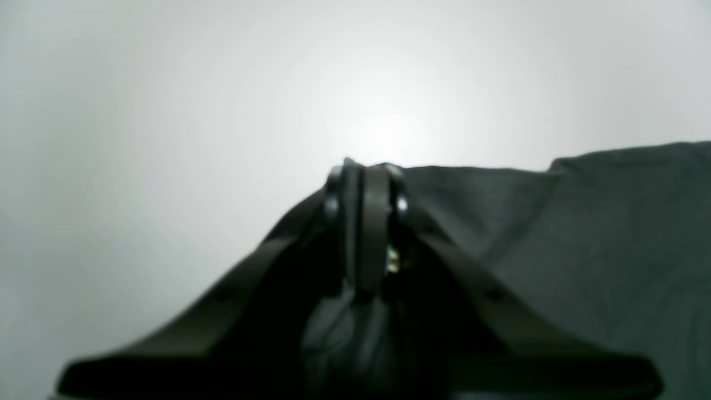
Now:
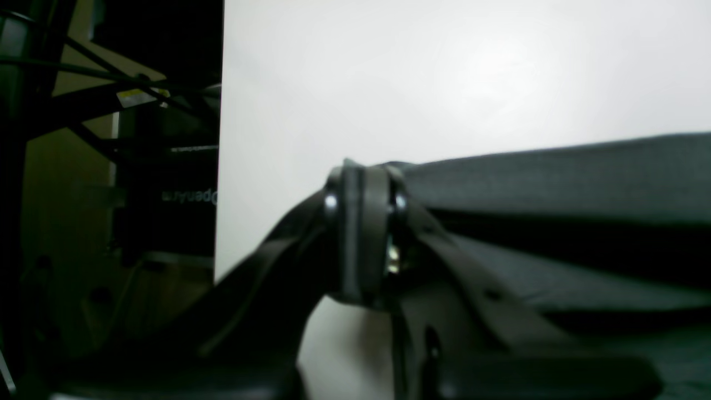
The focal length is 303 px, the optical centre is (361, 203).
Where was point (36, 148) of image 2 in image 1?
out of view
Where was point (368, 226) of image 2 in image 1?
moved
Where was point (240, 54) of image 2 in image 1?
out of view
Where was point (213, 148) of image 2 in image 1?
out of view
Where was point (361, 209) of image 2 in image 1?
moved
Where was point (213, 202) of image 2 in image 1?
out of view
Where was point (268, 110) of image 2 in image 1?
out of view
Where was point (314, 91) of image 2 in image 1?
out of view
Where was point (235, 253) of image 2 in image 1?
out of view
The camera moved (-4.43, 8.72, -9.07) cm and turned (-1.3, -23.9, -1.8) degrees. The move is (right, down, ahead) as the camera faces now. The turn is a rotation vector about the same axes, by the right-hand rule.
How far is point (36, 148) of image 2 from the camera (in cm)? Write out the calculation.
In image 1: out of view, so can't triangulate
Depth ≈ 188.1 cm
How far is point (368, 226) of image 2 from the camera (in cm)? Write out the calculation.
In image 1: it moved, so can't triangulate
Depth ≈ 9.5 cm
